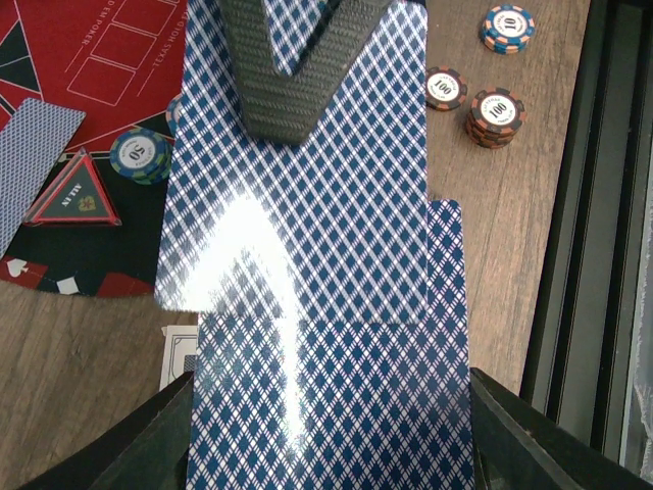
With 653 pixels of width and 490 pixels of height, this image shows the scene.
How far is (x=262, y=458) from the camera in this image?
0.081 metres

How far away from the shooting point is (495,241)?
0.948 ft

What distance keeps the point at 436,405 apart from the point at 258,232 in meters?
0.051

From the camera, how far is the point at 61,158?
30.5 cm

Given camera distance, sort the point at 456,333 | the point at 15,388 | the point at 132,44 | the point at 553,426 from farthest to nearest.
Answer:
the point at 132,44, the point at 15,388, the point at 456,333, the point at 553,426

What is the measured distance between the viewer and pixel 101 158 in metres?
0.305

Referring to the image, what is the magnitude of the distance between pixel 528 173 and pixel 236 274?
11.20 inches

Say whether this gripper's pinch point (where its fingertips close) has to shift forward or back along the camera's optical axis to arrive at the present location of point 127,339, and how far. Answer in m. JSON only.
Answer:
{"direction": "forward", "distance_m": 0.175}

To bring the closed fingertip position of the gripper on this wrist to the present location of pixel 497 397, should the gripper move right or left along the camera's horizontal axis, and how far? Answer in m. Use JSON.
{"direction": "right", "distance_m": 0.030}

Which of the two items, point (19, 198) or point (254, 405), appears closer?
point (254, 405)

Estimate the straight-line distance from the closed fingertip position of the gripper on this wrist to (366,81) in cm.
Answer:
7.6

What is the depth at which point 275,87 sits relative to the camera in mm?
90

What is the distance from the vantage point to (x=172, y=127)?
0.293 metres

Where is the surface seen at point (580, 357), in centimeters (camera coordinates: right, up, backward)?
(16.8, -7.3, -26.6)

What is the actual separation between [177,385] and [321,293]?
34 mm

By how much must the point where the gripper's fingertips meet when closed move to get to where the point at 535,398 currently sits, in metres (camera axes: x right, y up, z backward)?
(0.133, -0.063, -0.164)

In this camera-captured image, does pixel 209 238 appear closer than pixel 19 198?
Yes

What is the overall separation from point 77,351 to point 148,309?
5.4cm

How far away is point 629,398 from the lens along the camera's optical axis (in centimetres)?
25.7

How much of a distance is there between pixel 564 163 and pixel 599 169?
24mm

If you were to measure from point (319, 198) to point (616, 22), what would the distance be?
39.8 centimetres

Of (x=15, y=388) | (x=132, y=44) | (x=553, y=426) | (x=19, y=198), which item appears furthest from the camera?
(x=132, y=44)

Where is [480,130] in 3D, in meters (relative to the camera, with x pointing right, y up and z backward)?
(0.111, 0.088, -0.297)

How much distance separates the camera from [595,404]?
0.260m

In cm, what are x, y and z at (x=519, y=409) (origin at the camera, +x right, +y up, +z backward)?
(3.2, -2.7, -6.7)

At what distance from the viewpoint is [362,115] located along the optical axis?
0.095 metres
